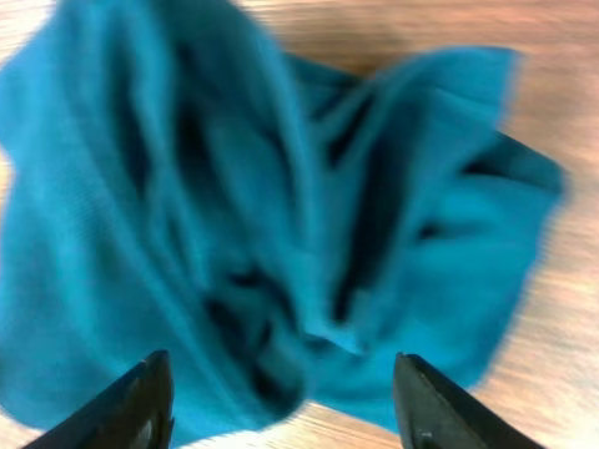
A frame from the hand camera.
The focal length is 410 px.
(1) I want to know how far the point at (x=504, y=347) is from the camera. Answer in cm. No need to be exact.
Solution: That's 20 cm.
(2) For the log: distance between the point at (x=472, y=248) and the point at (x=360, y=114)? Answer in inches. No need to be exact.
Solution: Just about 3 in.
